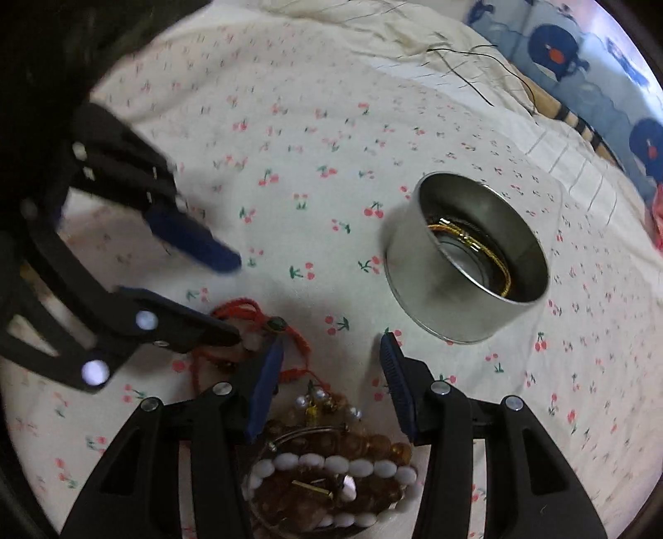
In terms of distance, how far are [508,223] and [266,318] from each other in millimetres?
166

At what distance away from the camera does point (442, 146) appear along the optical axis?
238 millimetres

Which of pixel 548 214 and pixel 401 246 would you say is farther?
pixel 548 214

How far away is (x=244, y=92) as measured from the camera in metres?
0.239

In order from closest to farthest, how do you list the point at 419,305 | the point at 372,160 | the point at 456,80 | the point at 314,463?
the point at 314,463 → the point at 419,305 → the point at 372,160 → the point at 456,80

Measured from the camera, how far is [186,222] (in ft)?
0.348

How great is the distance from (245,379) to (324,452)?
0.142ft

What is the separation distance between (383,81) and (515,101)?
1.399ft

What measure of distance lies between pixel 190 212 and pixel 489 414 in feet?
0.625

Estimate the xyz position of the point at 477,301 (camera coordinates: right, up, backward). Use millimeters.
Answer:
(65, -10, -101)

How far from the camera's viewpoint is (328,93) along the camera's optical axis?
247 mm

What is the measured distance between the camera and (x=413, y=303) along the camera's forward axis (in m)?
0.129

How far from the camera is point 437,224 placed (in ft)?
0.519

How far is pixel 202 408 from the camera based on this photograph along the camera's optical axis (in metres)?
0.064

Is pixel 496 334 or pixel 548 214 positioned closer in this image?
pixel 496 334

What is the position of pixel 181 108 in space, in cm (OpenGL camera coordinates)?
(-19.3, 21.7, -22.9)

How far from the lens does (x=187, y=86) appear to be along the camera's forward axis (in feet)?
0.765
